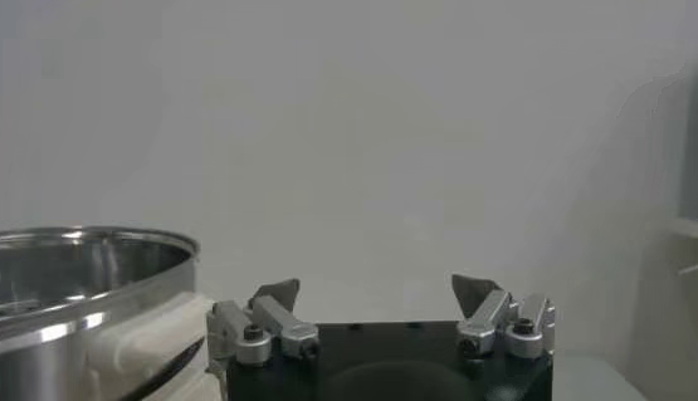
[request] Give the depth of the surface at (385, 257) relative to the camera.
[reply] 0.639 m
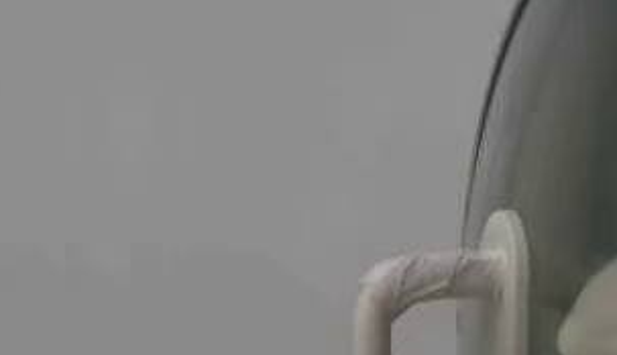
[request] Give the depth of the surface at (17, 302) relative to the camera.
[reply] 0.491 m
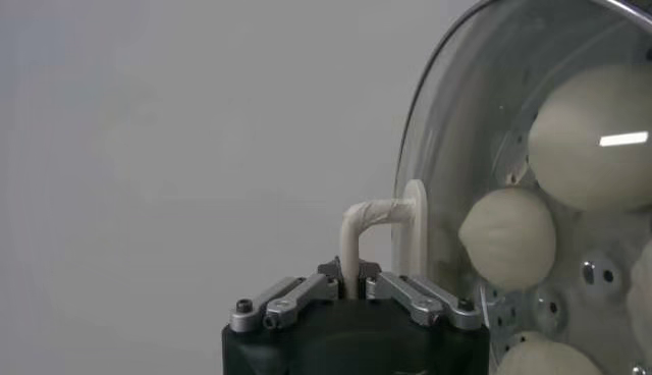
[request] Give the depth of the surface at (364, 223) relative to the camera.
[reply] 0.212 m
